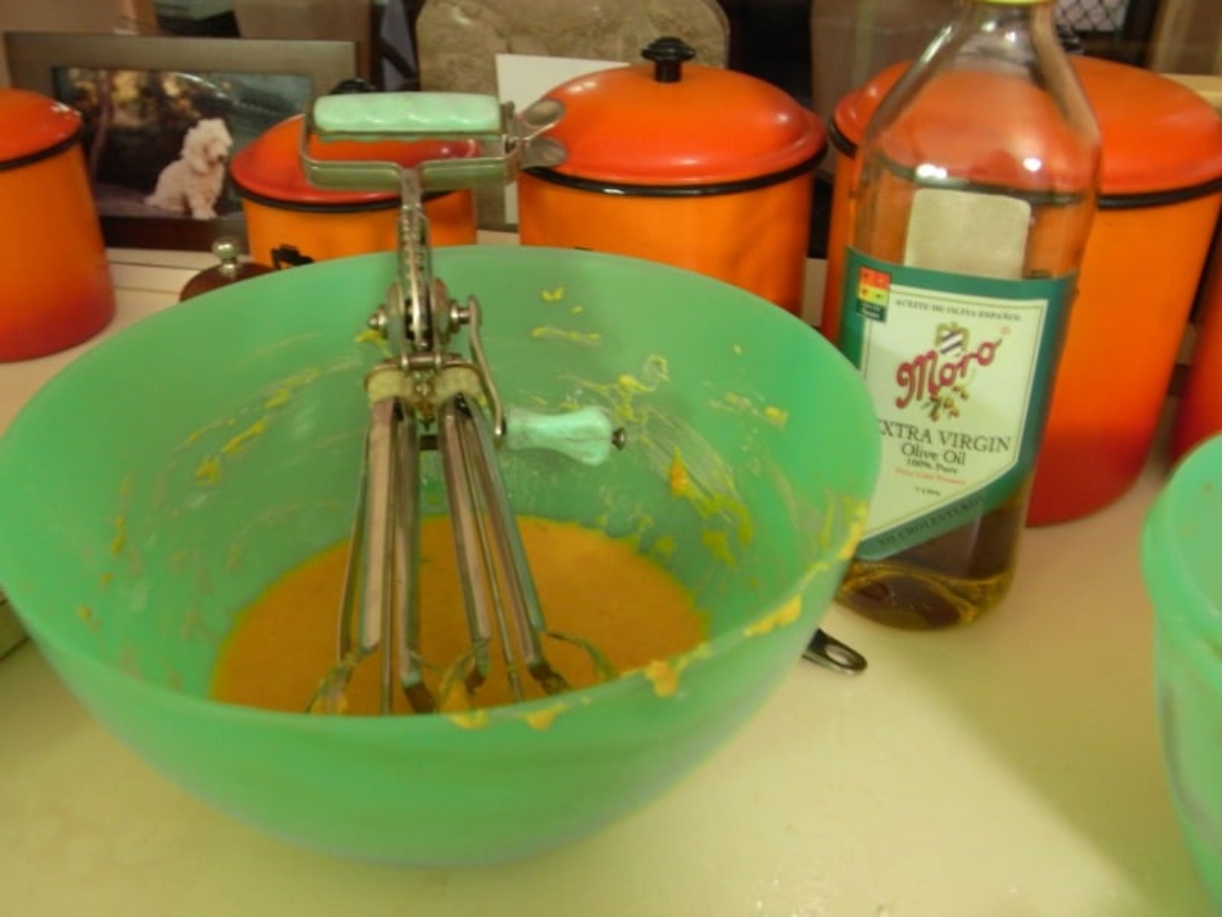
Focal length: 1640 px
What's the end-to-end length of the green beater handle @ <407, 115> in meters?
About 0.087 m.
I need the length of the bottle label @ <950, 390>. Answer in meters.
About 0.116 m.
Can you tell how far the green beater handle @ <407, 115> is from the camera in meters?
About 0.748 m.
Could you tell me the width of the bottle label @ <950, 390> in meters?
About 0.082 m.
Compute the depth of the bottle label @ <950, 390> in camera coordinates. Answer in meters.
About 0.715 m.
